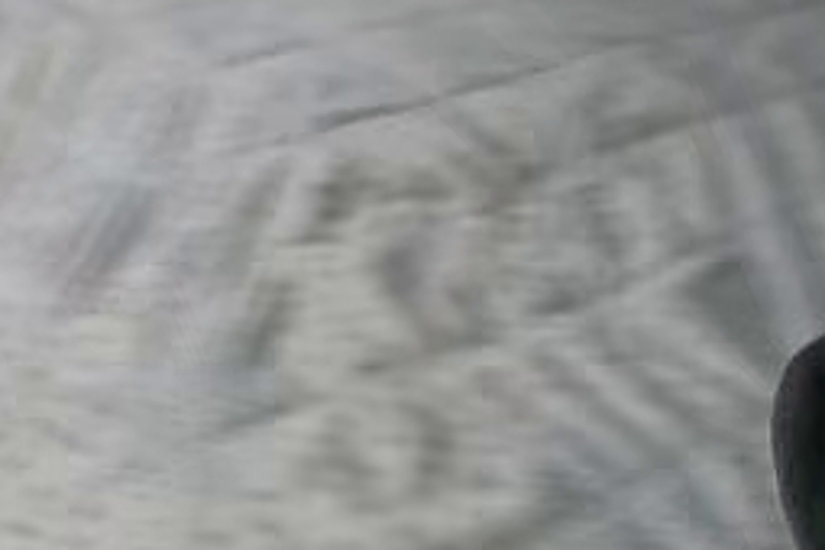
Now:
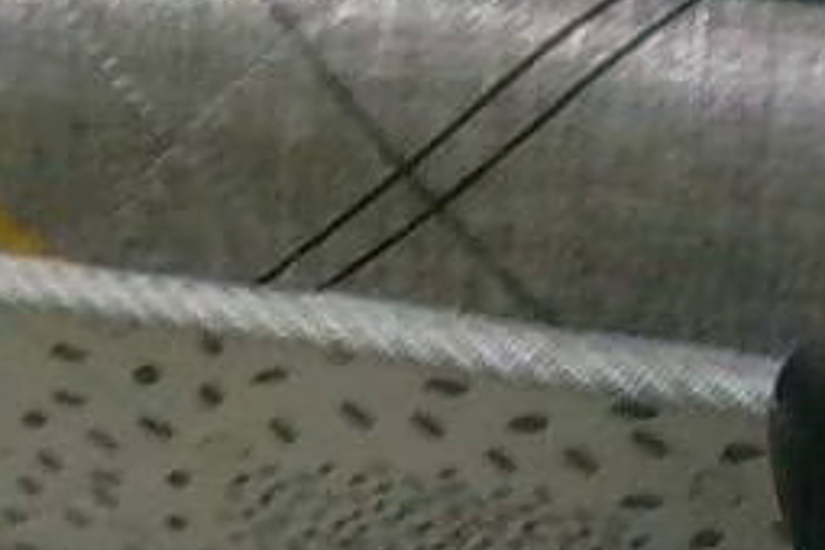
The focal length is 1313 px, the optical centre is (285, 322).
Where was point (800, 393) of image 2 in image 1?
on the gripper
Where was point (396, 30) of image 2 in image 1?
out of view
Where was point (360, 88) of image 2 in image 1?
out of view
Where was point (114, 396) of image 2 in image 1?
out of view
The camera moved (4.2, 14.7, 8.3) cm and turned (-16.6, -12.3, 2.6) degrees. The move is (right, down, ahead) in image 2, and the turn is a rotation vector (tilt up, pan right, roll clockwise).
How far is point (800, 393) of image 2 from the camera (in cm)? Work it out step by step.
In image 1: it moves with the camera, so can't triangulate
Estimated depth: about 9.5 cm
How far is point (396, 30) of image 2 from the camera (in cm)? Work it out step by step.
In image 1: out of view, so can't triangulate
Estimated depth: about 21.7 cm
